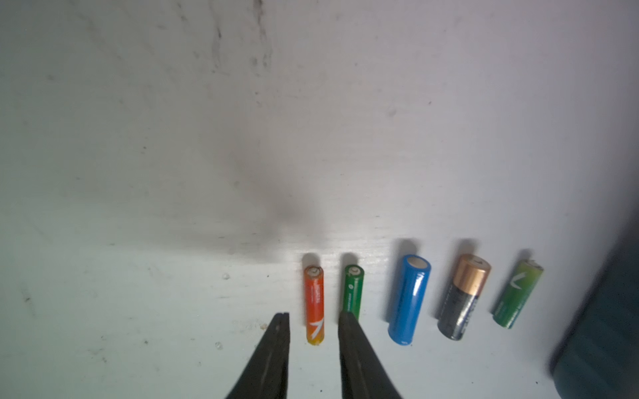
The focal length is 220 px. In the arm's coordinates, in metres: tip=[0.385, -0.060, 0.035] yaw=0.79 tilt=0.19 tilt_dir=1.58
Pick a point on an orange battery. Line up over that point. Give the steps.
Orange battery: at (315, 304)
Spot straight below the gripper: (312, 293)
Offset right in the picture ~ 0.001 m
Offset up in the picture ~ -0.006 m
Picture right, in the arm's axes = (cos(yaw), sin(yaw)) = (cos(0.79), sin(0.79)) = (0.704, 0.710)
Picture up, in the arm's axes = (-sin(yaw), cos(yaw)) = (-0.710, 0.704)
Move = offset right * picture right + offset up * picture up = 0.001 * (0.704, 0.710) + (-0.006) * (-0.710, 0.704) = (0.005, -0.004) m
Goal = tip + move = (0.385, -0.060) + (0.005, -0.004) = (0.390, -0.064) m
Length of the move = sqrt(0.005**2 + (-0.004)**2) = 0.006 m
Lined up to begin with (within 0.02 m)? 0.006 < 0.02, so yes
